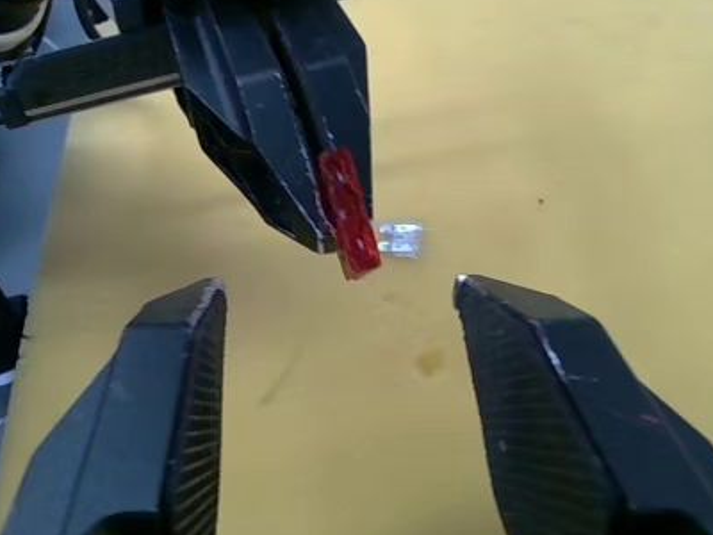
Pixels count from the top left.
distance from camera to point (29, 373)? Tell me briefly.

Roughly 31.0 centimetres.

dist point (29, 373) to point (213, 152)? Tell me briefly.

Looks like 22.4 centimetres.

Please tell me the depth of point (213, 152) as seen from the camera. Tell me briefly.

13.6 centimetres.

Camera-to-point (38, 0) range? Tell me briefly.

Depth: 27.1 centimetres.

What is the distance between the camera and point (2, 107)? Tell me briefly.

About 15.1 centimetres from the camera.

